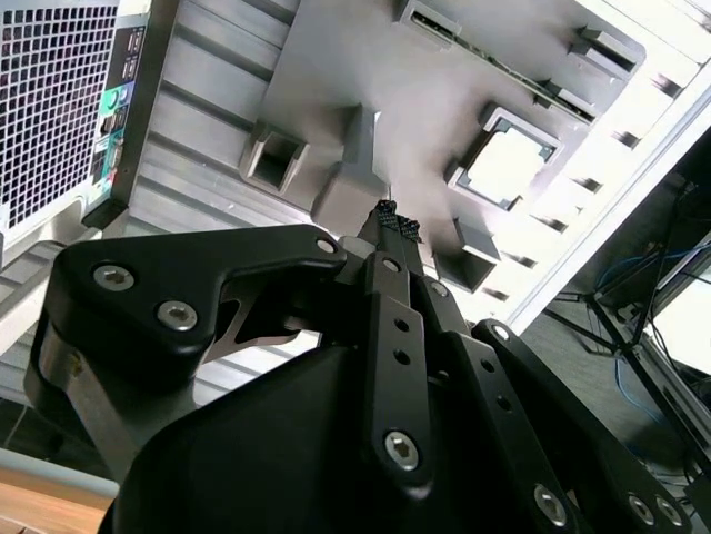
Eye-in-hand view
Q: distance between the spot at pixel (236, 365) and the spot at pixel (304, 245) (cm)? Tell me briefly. Best guess: 37.8 centimetres.
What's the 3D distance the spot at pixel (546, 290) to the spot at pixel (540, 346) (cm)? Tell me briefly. Close to 124.8 centimetres.
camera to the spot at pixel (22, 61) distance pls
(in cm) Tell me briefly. Maybe 18.4 centimetres.
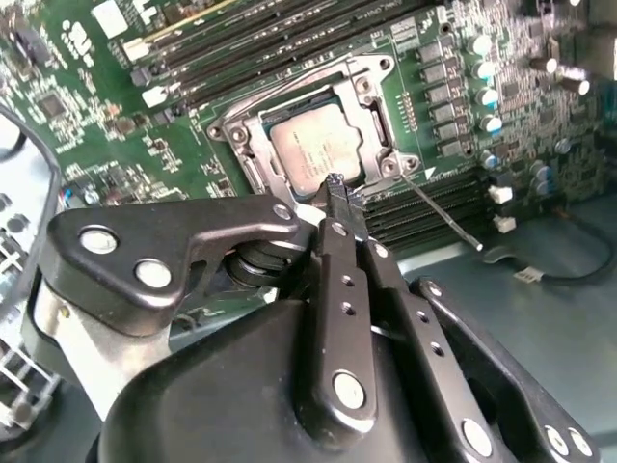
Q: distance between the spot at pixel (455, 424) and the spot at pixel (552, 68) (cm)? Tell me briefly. Best guess: 18.4 centimetres.
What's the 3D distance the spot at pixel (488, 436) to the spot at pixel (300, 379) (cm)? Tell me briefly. Close to 3.5 centimetres.
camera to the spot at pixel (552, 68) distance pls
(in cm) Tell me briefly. Maybe 18.0 centimetres.
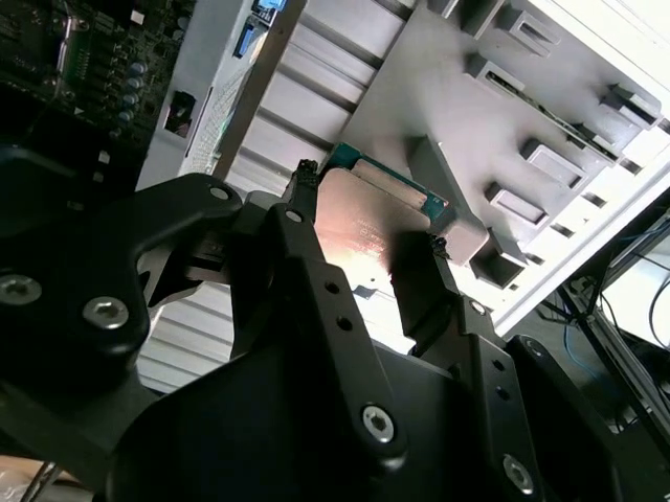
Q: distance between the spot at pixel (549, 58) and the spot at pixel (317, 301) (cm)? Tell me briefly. Best guess: 32.7 centimetres.
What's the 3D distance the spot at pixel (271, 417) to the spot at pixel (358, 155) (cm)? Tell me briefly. Close to 9.2 centimetres.
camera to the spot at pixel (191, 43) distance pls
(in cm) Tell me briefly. Maybe 16.2 centimetres.
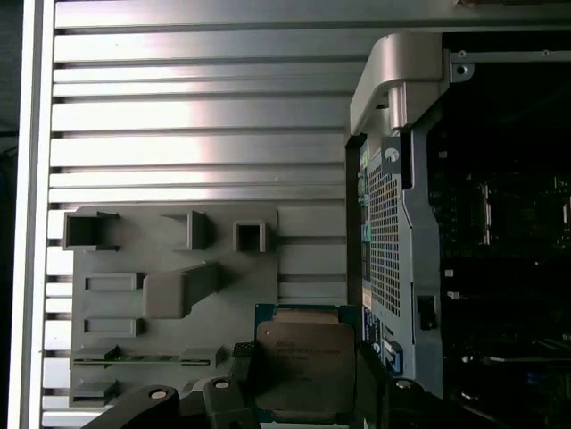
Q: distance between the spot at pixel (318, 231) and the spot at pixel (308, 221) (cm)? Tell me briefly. Best guess: 1.5 centimetres.
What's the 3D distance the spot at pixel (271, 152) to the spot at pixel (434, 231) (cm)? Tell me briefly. Close to 22.0 centimetres.
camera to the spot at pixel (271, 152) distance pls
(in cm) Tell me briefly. Maybe 38.4 centimetres.
